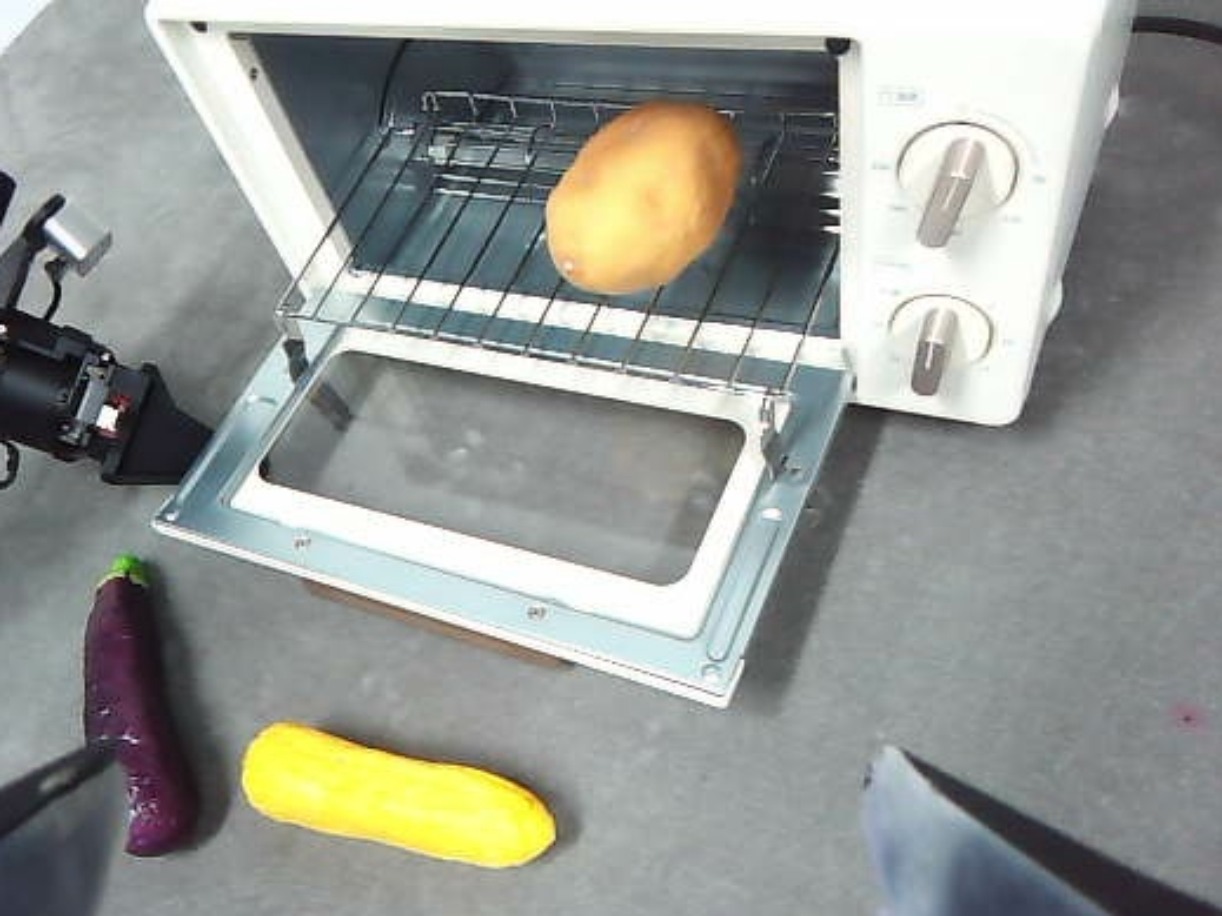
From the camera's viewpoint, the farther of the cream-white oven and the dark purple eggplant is the dark purple eggplant.
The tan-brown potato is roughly 6.4 cm across.
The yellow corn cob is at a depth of 41.3 cm.
